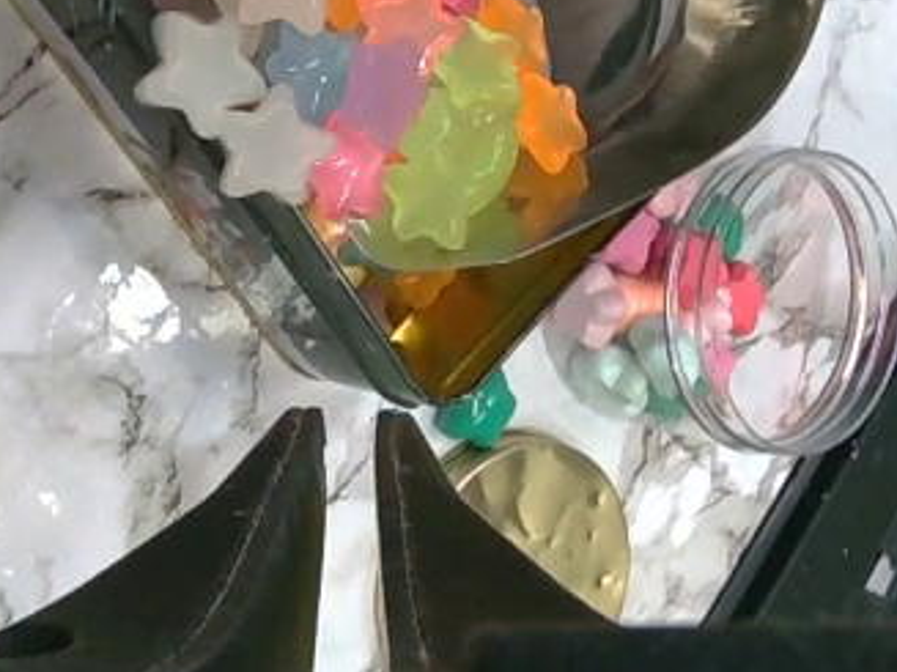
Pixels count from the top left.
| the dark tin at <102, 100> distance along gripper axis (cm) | 10 |
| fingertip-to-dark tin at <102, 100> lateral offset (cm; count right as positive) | -5 |
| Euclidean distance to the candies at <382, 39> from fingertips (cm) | 8 |
